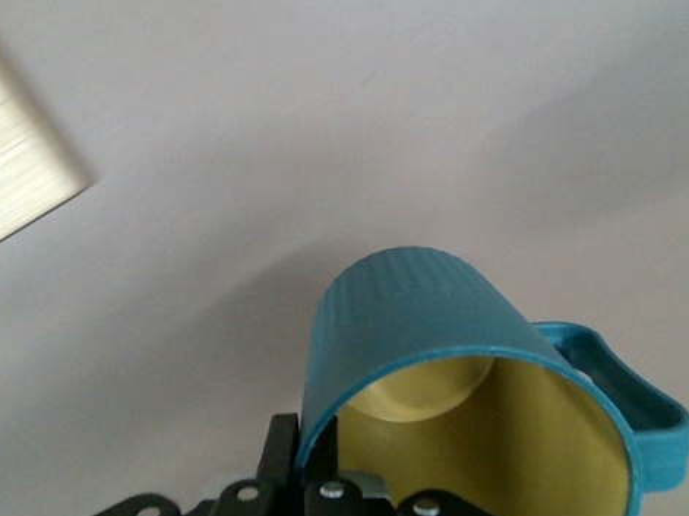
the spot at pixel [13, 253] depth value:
363 mm.
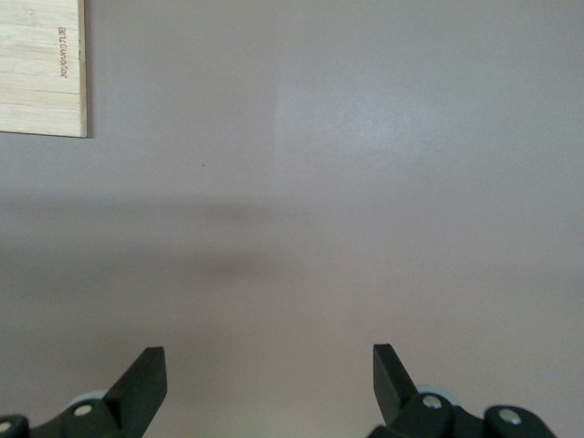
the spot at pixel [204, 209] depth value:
568 mm.
